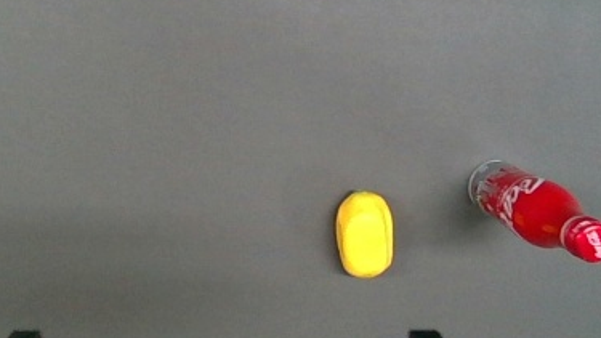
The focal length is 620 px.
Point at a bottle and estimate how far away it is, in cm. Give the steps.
Pixel: (532, 205)
Edge pixels: (525, 240), (558, 185)
Size in pixels = √((558 − 525)² + (240 − 185)²) = 64 px
Actual size ≈ 4.9 cm
Depth = focal length × actual size / size in pixels = 620 × 4.9 / 64 = 47.5 cm
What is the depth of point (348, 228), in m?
0.548
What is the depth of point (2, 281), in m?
0.593
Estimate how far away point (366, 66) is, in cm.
56.8
